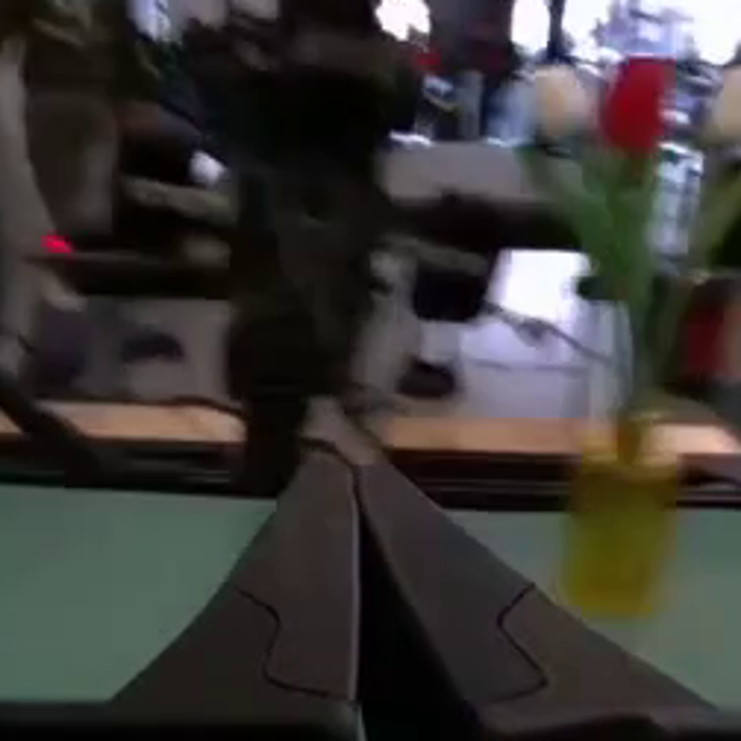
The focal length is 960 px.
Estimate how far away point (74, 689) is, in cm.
51.2
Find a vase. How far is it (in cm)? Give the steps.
Location: (621, 513)
Edge pixels: (611, 614), (632, 421)
Size in the image = √((632 − 611)² + (614 − 421)²) = 194 px
True size ≈ 12.0 cm
Distance = focal length × true size ÷ size in the image = 960 × 12.0 ÷ 194 = 59.4 cm
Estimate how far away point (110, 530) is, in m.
0.664
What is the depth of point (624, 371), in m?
0.577
